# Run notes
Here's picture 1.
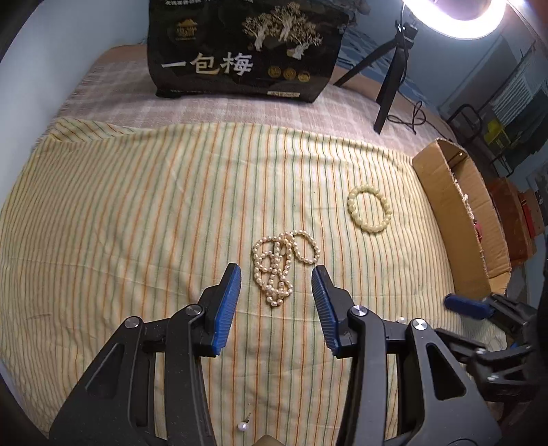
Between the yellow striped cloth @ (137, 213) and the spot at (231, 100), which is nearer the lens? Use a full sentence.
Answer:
Between the yellow striped cloth @ (137, 213) and the spot at (231, 100), the nearer to the camera turns out to be the yellow striped cloth @ (137, 213).
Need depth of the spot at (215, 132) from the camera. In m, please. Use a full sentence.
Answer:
Looking through the camera, the spot at (215, 132) is about 0.207 m away.
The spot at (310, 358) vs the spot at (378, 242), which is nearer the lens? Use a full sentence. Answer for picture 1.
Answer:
Looking at the spot at (310, 358) and the spot at (378, 242), what sits nearer the lens is the spot at (310, 358).
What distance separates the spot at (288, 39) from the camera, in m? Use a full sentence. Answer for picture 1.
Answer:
The spot at (288, 39) has a depth from the camera of 0.186 m.
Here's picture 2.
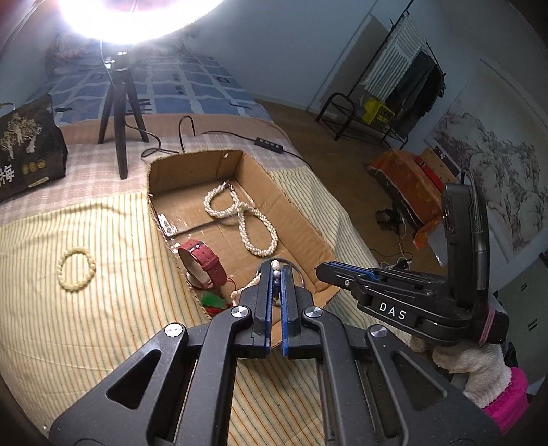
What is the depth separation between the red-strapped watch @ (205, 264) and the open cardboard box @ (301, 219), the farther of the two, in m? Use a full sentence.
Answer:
Seen from the camera, the open cardboard box @ (301, 219) lies further off than the red-strapped watch @ (205, 264) by about 0.101 m.
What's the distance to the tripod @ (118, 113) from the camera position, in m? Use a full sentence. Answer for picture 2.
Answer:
Measured from the camera, the tripod @ (118, 113) is 0.229 m away.
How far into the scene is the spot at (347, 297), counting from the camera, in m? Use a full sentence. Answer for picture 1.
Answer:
The camera is separated from the spot at (347, 297) by 0.086 m.
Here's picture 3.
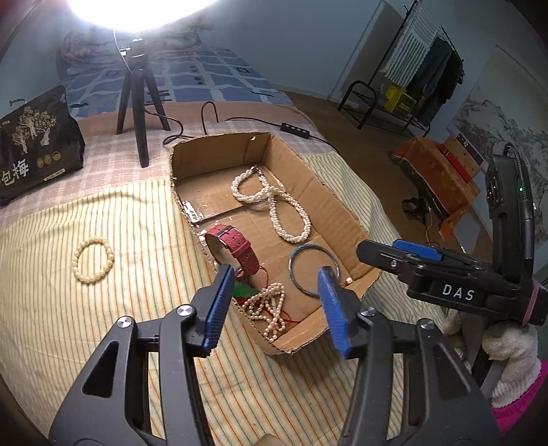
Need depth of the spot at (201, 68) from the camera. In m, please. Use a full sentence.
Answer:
Seen from the camera, the spot at (201, 68) lies at a depth of 0.685 m.
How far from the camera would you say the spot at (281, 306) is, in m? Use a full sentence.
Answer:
Measured from the camera, the spot at (281, 306) is 0.217 m away.
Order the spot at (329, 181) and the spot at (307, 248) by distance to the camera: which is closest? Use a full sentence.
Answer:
In the depth comparison of the spot at (329, 181) and the spot at (307, 248), the closer one is the spot at (307, 248).
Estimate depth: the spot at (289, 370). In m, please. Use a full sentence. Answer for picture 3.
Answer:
Measured from the camera, the spot at (289, 370) is 0.180 m away.
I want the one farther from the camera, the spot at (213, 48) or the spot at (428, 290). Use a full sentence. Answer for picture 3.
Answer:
Of the spot at (213, 48) and the spot at (428, 290), the camera is farther from the spot at (213, 48).
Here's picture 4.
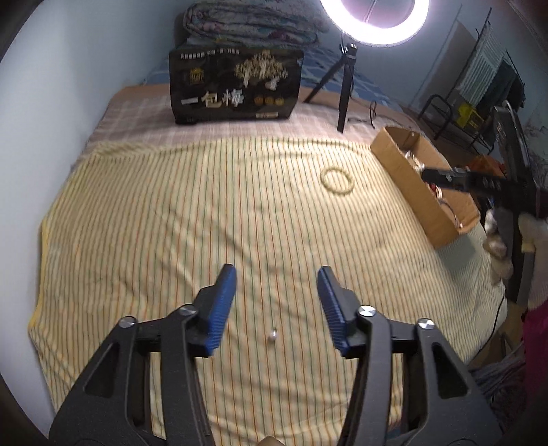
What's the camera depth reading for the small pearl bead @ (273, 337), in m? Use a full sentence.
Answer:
The depth of the small pearl bead @ (273, 337) is 0.190 m.
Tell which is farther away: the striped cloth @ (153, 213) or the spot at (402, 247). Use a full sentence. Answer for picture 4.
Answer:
Of the striped cloth @ (153, 213) and the spot at (402, 247), the more distant from the viewpoint is the spot at (402, 247).
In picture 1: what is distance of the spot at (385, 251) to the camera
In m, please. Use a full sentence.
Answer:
Measured from the camera, the spot at (385, 251) is 0.202 m away.
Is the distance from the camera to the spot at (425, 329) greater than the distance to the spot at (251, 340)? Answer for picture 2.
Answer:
Yes.
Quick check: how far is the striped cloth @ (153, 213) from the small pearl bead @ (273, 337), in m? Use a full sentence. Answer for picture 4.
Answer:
The striped cloth @ (153, 213) and the small pearl bead @ (273, 337) sit about 0.200 m from each other.
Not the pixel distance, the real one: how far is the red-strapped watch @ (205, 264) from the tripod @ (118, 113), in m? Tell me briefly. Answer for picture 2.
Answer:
Straight-line distance, the red-strapped watch @ (205, 264) to the tripod @ (118, 113): 0.269 m.
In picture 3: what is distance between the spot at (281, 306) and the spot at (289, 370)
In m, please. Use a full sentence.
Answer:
The 3D distance between the spot at (281, 306) and the spot at (289, 370) comes to 0.075 m.
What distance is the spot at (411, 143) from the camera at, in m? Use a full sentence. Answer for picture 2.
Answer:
From where the picture was taken, the spot at (411, 143) is about 2.675 m away.
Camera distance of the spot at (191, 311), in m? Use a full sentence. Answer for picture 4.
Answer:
The spot at (191, 311) lies at roughly 0.078 m from the camera.
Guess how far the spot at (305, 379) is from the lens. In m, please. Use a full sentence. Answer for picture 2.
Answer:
The estimated depth of the spot at (305, 379) from the camera is 0.204 m.
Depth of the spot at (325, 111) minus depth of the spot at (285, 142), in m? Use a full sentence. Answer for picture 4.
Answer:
The distance from the camera to the spot at (325, 111) exceeds that to the spot at (285, 142) by 0.113 m.
